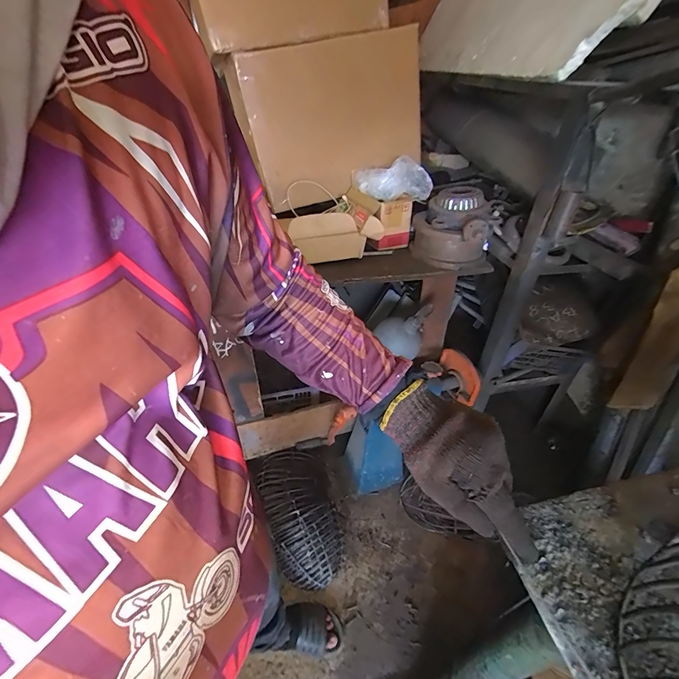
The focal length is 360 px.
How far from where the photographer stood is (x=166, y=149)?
0.579 ft

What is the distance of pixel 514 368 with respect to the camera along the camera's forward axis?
4.041 feet

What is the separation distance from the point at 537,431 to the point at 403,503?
66.8cm

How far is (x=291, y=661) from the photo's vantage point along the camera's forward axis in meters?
0.927

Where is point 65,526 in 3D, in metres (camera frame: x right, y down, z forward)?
(-0.133, 0.091, 0.175)

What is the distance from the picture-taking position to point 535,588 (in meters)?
0.286

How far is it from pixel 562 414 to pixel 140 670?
1635mm

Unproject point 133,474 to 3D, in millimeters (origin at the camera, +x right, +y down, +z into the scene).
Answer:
(-114, 75, 201)

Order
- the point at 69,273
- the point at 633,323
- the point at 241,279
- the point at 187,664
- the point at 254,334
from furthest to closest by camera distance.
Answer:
1. the point at 633,323
2. the point at 254,334
3. the point at 241,279
4. the point at 187,664
5. the point at 69,273

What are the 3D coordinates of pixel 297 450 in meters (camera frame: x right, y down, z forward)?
(-0.154, 0.405, 1.319)

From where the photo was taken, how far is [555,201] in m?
0.851

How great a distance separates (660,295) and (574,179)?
0.359 m

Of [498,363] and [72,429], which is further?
[498,363]

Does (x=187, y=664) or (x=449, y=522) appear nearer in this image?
(x=187, y=664)

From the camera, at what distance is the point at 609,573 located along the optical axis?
29.9 centimetres

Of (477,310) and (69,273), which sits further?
(477,310)

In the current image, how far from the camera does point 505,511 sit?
0.990ft

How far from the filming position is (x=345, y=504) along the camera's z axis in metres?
1.265

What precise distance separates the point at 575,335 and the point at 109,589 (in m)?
1.342

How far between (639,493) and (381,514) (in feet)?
3.269

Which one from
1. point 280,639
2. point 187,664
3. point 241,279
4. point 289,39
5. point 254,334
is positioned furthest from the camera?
point 289,39

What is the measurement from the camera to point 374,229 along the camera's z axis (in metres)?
0.985
